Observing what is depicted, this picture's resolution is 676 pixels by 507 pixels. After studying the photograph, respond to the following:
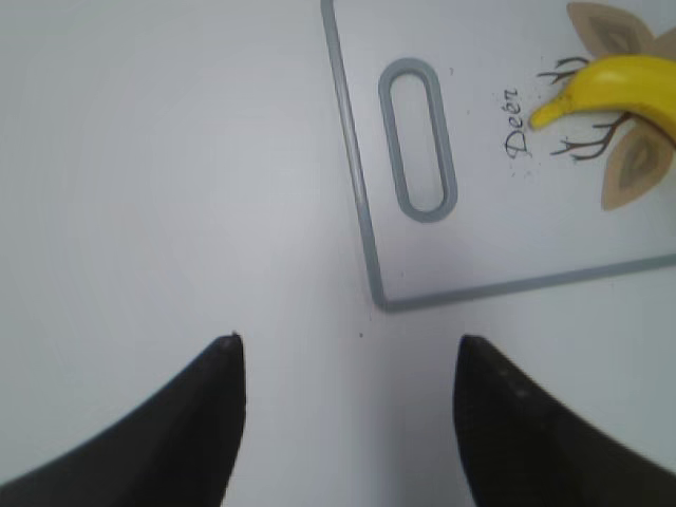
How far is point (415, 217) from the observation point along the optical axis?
342 millimetres

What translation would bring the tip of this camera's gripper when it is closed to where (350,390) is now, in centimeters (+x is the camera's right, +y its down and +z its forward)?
(0.4, 7.1, 23.2)

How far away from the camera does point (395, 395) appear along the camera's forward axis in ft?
1.158

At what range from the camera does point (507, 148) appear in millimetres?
341

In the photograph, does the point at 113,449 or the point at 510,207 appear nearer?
the point at 113,449

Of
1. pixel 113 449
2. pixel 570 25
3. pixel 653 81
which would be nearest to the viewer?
pixel 113 449

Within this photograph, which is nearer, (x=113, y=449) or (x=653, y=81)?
(x=113, y=449)

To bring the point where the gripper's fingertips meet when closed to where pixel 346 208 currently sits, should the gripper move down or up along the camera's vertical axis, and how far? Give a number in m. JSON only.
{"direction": "up", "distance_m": 0.053}

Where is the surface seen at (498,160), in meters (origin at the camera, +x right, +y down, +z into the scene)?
(0.103, -0.051, 0.341)

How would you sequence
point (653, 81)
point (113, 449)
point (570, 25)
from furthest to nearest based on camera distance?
point (570, 25) → point (653, 81) → point (113, 449)

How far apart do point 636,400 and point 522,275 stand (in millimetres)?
117

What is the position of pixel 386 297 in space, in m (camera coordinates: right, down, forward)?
(0.030, 0.039, 0.344)

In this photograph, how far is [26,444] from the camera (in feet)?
1.155

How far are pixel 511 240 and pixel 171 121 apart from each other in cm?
23.9

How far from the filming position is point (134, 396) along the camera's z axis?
0.352 meters

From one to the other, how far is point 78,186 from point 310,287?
16.7 cm

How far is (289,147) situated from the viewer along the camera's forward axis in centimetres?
34.7

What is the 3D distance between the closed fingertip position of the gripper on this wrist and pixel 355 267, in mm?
230

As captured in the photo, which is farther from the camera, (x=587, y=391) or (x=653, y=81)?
(x=587, y=391)

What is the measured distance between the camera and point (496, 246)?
1.127 feet

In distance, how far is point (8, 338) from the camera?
350 millimetres

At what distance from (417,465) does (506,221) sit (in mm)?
175

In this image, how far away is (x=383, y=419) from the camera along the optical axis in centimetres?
35.3

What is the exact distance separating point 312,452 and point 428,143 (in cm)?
22.3

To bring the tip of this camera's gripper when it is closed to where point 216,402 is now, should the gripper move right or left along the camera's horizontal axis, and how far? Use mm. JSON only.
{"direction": "left", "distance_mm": 25}

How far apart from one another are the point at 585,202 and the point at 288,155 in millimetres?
198

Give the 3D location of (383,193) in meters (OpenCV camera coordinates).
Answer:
(0.029, -0.030, 0.342)
